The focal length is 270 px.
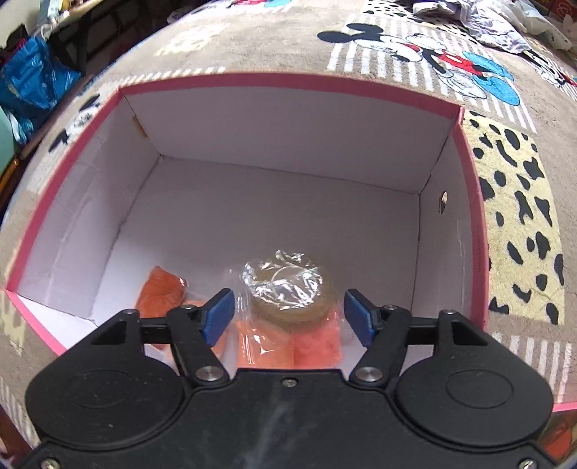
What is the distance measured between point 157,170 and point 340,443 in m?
0.300

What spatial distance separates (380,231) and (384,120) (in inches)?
3.58

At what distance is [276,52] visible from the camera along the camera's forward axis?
0.367m

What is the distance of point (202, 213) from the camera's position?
238mm

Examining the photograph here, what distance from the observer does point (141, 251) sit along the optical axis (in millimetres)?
228

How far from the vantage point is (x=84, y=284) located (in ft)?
0.642

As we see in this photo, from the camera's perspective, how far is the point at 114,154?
0.684 feet

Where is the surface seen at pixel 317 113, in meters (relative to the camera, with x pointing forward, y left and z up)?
(0.174, -0.019, 0.083)

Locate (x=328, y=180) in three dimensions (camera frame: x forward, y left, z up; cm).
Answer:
(23.7, -3.4, 4.7)

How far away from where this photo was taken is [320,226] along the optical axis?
22.0cm

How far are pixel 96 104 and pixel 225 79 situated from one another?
1.422ft

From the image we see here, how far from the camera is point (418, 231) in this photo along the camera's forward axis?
8.19 inches

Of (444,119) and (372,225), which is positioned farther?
(372,225)

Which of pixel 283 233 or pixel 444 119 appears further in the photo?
pixel 283 233

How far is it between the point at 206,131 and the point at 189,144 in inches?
1.34

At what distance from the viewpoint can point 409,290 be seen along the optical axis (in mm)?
189

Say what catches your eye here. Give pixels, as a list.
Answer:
- wrapped roll [292,289]

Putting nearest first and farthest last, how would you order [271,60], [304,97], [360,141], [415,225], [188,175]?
[304,97]
[360,141]
[415,225]
[188,175]
[271,60]
